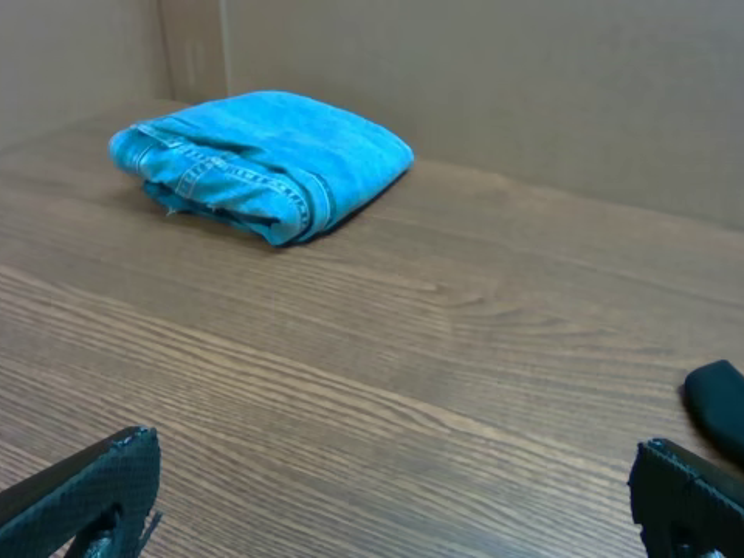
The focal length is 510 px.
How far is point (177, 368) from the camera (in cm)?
31.2
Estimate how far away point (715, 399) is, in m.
0.33
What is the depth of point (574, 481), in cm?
27.8
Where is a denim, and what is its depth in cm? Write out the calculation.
Location: (262, 160)
Edge pixels: (143, 122), (372, 198)
Span in the image = √((372 - 143)² + (198 - 122)²) = 241 px
True span ≈ 21.3 cm
Distance = focal length × true span / span in the image = 510 × 21.3 / 241 = 45.1 cm
